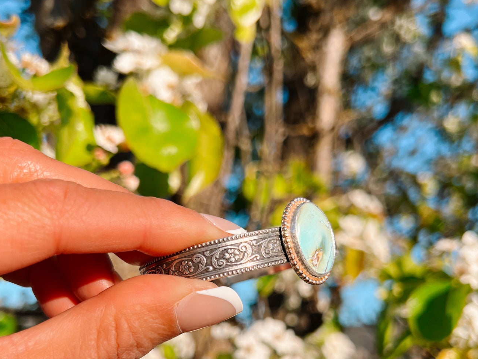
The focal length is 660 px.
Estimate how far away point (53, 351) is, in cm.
15.4
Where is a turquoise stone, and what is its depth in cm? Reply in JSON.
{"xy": [314, 238], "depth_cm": 18.2}
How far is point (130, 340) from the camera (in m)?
0.162
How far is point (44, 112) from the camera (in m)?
0.202
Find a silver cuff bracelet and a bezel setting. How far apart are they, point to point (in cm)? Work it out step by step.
Silver cuff bracelet: at (260, 250), depth: about 17.2 cm
Bezel setting: at (295, 246), depth: about 17.5 cm
Difference in the image plane: about 0.9 cm
Depth difference = 17.5 - 17.2 = 0.3 cm
Total distance = sqrt(difference in the image plane^2 + depth difference^2) = sqrt(0.9^2 + 0.3^2) = 0.9 cm
